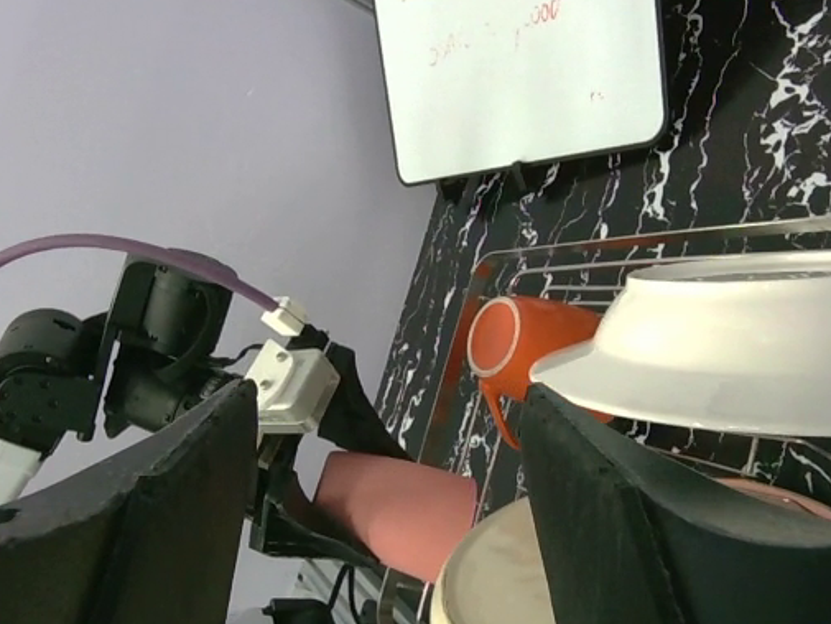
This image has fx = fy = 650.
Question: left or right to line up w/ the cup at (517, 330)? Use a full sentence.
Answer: Relative to the gripper, the cup at (517, 330) is on the right.

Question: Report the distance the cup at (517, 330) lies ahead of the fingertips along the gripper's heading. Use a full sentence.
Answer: Moving straight along its axis, the tool tip reaches the level of the cup at (517, 330) after 7.2 inches.

